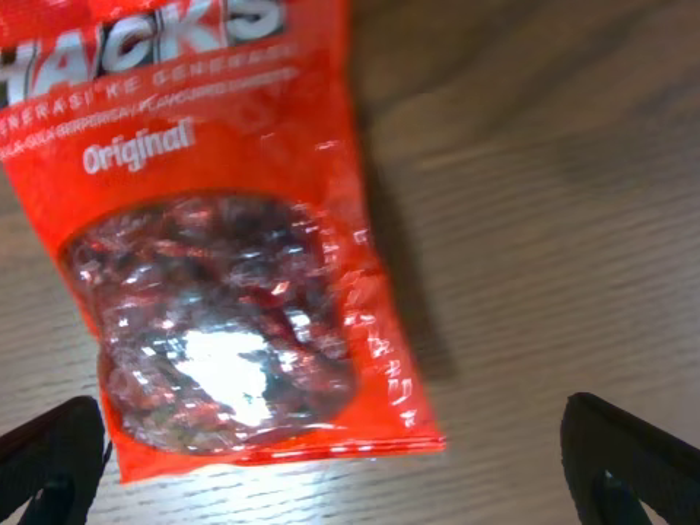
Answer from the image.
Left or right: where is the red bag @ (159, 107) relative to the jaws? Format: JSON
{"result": "left"}
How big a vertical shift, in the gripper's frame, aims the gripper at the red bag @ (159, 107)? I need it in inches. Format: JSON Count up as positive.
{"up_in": 2.2}
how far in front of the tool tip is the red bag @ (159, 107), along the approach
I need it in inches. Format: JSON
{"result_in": 2.0}
